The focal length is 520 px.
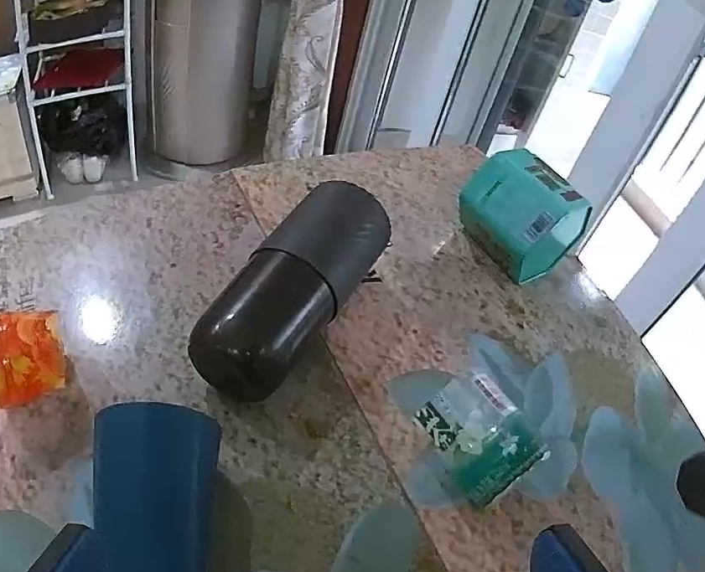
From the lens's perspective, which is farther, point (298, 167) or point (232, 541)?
point (298, 167)

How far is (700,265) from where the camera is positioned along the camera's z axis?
0.69 metres

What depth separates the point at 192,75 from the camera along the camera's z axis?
1467mm

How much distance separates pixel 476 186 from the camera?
46.8cm

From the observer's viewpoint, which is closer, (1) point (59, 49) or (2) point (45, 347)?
(2) point (45, 347)

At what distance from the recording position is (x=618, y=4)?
1.46m

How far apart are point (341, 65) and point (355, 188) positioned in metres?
1.36

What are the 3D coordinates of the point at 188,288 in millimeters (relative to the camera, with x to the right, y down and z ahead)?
(-132, -1, 402)

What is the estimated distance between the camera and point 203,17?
133.9 centimetres

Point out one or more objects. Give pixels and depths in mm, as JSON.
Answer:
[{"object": "teal box", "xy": [523, 224], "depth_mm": 438}, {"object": "dark blue cup", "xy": [154, 509], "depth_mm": 225}, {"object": "large black cylinder", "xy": [292, 312], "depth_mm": 326}, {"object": "green-labelled plastic bottle", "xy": [477, 442], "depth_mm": 298}, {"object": "orange jar", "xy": [22, 358], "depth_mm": 269}]

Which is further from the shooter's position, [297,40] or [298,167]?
[297,40]

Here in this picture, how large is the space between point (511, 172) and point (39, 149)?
1501mm

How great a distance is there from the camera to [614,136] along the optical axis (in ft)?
2.64

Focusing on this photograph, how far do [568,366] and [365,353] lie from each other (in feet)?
0.63

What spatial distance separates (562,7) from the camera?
1541 mm

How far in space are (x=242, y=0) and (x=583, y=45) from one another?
3.836 feet

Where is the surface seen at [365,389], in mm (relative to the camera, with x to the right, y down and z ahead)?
(10, 75, 373)

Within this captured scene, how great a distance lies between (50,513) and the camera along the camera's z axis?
259mm
